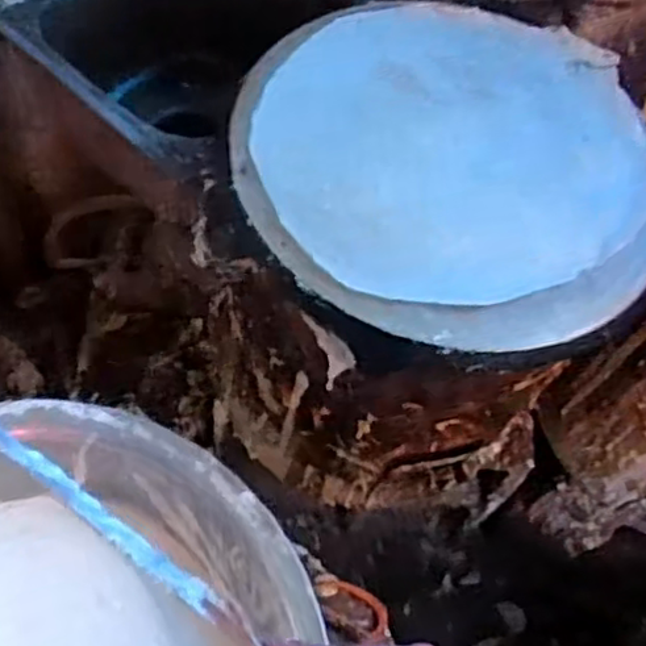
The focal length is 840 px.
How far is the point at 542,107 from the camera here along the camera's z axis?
746 mm

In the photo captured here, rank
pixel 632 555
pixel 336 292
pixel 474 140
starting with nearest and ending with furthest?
pixel 336 292
pixel 474 140
pixel 632 555

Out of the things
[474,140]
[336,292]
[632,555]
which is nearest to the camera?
[336,292]

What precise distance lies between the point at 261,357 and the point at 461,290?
10.10 inches

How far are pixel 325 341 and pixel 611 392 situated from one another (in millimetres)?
497

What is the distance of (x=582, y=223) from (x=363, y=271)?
0.19 metres

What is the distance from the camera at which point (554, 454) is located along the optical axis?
46.78 inches

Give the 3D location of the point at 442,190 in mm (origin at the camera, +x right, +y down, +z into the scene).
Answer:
(98, -111, 699)

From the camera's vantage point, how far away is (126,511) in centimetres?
85.7

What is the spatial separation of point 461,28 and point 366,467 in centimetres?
45.7

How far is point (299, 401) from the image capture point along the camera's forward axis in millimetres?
840

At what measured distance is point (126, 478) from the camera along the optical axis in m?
0.83

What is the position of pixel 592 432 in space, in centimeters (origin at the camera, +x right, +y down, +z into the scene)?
(34.4, 13.9, 111.6)

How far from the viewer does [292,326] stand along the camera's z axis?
728mm

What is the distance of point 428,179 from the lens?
0.70 metres

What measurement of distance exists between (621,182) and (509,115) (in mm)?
109

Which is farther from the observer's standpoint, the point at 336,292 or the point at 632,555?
the point at 632,555

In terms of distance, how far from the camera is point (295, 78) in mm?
735

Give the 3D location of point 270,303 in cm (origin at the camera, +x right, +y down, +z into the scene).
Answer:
(-4.7, -1.8, 73.5)

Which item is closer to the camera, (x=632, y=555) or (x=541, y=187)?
(x=541, y=187)

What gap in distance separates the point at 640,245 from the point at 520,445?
45.8 cm

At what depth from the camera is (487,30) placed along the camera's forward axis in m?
0.80

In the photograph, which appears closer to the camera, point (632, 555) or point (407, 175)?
point (407, 175)
